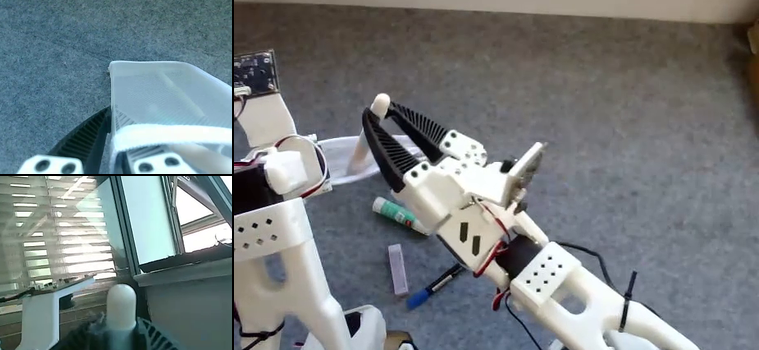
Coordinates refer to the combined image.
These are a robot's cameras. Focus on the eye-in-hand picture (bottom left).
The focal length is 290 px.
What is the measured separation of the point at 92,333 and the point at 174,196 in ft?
2.861

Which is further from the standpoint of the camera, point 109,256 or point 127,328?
point 109,256

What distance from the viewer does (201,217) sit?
1.198 metres

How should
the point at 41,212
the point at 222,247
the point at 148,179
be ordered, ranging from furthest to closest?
1. the point at 148,179
2. the point at 41,212
3. the point at 222,247

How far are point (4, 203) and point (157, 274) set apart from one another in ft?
1.299

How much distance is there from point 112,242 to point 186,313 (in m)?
0.294

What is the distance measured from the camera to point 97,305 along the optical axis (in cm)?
76.0

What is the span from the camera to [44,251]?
2.375 feet

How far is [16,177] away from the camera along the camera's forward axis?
0.728 meters

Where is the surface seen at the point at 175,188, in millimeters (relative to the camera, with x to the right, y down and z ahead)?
(197, -246, 943)

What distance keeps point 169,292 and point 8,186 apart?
0.462m

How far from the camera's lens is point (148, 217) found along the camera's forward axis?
874 mm

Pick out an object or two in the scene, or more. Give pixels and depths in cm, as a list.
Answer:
- marker [121, 301]: 12.3 cm

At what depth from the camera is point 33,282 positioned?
698 mm

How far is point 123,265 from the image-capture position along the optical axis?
2.691 ft

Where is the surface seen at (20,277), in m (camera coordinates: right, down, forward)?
(-0.221, 0.033, 0.687)

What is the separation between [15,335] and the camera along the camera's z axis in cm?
66.1
